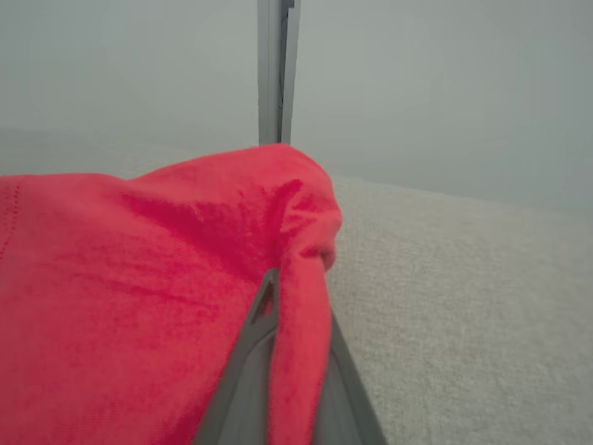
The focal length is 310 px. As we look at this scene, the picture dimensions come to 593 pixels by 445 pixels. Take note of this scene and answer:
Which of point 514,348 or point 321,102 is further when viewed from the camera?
point 321,102

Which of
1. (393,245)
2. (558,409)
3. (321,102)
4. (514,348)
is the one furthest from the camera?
(321,102)

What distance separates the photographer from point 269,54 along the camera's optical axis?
0.53 meters

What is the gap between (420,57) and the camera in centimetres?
48.2

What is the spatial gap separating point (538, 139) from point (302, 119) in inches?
15.31

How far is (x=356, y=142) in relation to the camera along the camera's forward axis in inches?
22.66

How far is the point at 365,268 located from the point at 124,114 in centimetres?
65.0

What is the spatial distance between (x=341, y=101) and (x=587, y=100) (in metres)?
0.36

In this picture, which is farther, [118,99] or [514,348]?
[118,99]

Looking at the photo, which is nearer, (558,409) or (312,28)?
(558,409)

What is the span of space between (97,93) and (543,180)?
33.63 inches

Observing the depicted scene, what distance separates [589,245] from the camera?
220 mm

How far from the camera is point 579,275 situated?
18.9 centimetres

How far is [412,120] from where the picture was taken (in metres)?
0.54

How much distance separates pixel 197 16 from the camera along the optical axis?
50.8 cm

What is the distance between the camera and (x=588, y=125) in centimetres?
48.2

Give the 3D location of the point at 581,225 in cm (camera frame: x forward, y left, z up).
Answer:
(24.2, -22.4, -0.3)

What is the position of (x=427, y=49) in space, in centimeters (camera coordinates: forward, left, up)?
(47.5, -19.3, 25.5)

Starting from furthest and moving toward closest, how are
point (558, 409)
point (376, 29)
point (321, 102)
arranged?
point (321, 102)
point (376, 29)
point (558, 409)

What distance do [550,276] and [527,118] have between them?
16.51 inches

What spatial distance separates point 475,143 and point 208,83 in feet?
1.56

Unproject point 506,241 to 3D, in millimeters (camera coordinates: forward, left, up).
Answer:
(213, -144, -14)

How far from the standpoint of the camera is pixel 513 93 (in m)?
0.48
